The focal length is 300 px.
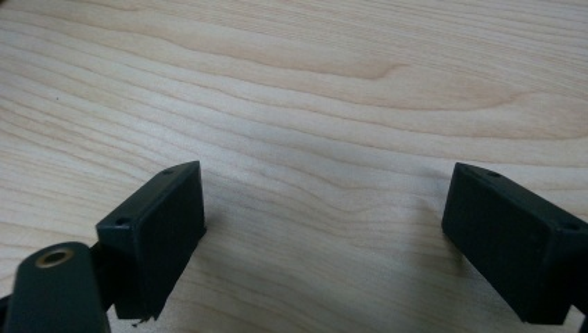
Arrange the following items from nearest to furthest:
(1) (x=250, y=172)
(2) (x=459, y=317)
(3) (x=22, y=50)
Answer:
(2) (x=459, y=317)
(1) (x=250, y=172)
(3) (x=22, y=50)

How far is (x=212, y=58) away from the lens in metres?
0.14

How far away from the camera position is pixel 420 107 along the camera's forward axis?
12.3cm

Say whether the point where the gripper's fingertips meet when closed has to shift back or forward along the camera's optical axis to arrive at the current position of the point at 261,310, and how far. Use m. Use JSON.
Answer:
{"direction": "back", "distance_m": 0.023}

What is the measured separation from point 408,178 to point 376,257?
0.03m

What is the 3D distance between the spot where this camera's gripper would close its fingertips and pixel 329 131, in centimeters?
2.2

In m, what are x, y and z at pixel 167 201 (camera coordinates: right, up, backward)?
(-0.028, -0.008, -0.067)

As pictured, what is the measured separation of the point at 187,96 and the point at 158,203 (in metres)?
0.07

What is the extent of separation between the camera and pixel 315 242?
3.87 inches

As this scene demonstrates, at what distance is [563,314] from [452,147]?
0.211ft

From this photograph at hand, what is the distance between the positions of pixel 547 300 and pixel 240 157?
94 mm

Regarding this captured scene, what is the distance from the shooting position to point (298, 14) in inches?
5.95

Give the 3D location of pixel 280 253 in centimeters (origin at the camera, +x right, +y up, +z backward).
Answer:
(-0.4, -2.8, -9.7)

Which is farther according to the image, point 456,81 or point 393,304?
point 456,81

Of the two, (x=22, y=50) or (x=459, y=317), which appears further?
(x=22, y=50)

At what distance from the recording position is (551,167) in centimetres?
11.0

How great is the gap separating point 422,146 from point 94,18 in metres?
0.17

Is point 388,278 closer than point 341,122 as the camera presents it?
Yes

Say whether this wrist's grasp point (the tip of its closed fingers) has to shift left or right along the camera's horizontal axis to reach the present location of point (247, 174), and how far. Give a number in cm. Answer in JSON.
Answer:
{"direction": "left", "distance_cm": 2.6}

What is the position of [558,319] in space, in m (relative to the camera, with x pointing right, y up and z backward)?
(0.055, -0.032, -0.062)

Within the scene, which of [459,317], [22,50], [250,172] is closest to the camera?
[459,317]

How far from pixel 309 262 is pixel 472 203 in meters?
0.05

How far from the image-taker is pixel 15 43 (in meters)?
0.14

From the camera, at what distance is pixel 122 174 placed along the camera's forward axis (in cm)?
11.1

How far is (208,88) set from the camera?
0.13 meters

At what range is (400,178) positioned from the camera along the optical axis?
10.8cm

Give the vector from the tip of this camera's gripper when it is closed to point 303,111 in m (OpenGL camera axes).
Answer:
(-0.005, 0.029, -0.010)
